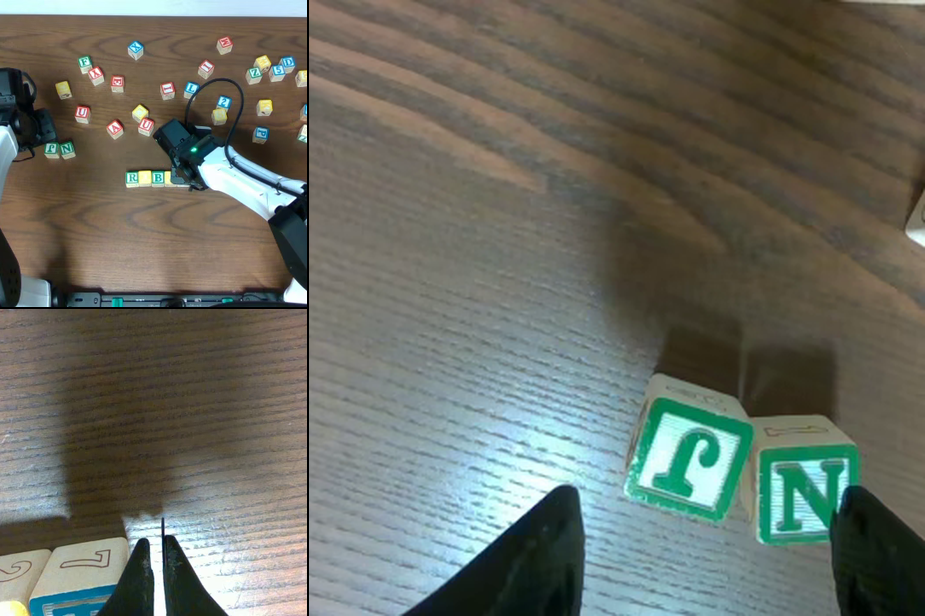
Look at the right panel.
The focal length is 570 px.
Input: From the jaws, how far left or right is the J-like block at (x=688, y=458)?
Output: Left: 0.3 centimetres.
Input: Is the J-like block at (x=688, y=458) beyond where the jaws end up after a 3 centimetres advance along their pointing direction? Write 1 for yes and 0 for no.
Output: 1
